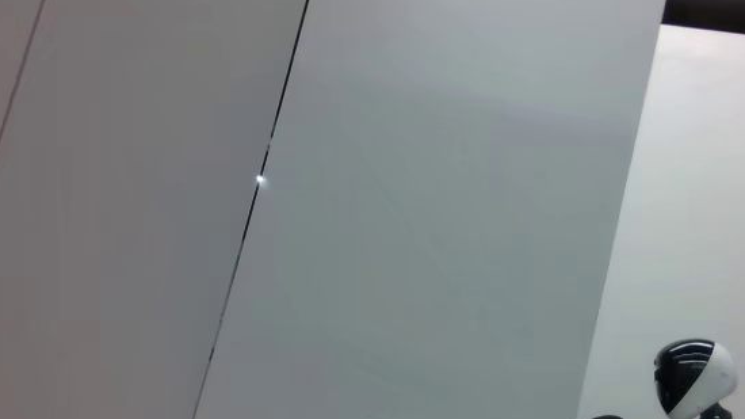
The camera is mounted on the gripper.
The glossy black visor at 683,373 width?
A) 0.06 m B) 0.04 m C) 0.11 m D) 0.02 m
C)
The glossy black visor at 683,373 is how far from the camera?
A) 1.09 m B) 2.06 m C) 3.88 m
B)
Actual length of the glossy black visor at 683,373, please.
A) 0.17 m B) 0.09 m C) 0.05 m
A)
